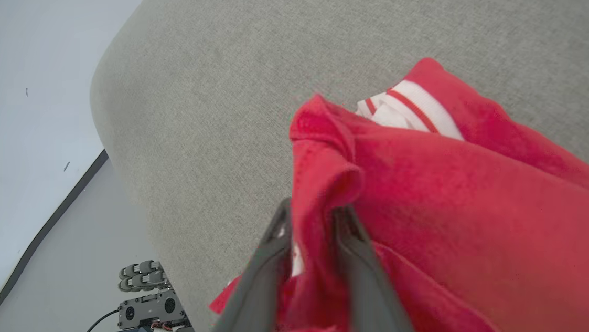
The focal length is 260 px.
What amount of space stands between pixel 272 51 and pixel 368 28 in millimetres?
76

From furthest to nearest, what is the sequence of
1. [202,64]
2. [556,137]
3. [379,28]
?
[202,64] > [379,28] > [556,137]

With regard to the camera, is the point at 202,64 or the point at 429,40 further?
the point at 202,64

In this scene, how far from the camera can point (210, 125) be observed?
0.728ft

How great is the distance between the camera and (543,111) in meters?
0.119

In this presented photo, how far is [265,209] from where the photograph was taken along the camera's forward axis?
0.590 feet

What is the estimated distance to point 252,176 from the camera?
0.627 feet

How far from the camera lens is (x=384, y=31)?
0.551 feet

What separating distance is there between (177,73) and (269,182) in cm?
15.9

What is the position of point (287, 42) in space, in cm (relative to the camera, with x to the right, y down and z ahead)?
(-0.5, -9.7, 20.1)

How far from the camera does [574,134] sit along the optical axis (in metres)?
0.112

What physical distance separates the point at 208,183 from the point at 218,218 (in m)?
0.031

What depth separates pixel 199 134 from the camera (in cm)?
22.6

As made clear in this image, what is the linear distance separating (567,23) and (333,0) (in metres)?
0.148

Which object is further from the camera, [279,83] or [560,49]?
[279,83]

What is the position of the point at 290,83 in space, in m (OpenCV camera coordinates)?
(-0.003, -0.061, 0.190)

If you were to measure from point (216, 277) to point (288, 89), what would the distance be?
0.147 m

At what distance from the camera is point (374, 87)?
0.160m

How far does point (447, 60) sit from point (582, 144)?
0.255 feet

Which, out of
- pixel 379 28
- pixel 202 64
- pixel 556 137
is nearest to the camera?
pixel 556 137

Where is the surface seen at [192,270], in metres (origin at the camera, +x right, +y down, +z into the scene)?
(-0.079, 0.081, 0.208)

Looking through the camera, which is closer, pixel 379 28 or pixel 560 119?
pixel 560 119

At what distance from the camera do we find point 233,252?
0.190m
